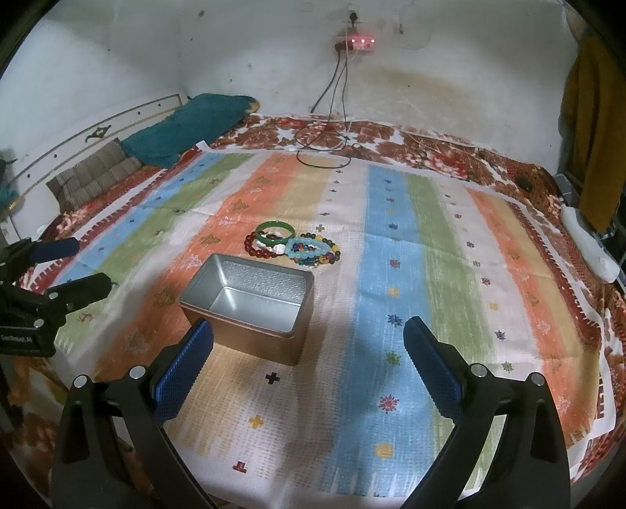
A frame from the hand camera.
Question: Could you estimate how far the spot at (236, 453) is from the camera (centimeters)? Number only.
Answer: 16.5

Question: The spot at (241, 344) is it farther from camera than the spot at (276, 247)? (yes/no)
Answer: No

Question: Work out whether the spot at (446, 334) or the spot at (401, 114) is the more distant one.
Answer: spot at (401, 114)

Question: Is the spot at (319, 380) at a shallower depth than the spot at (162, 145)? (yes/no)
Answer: Yes

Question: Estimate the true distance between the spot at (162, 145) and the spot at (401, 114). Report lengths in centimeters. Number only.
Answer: 100.6

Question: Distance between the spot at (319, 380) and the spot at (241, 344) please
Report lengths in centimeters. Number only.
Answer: 9.6

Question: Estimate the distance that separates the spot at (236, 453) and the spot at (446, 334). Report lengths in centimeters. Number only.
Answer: 29.7

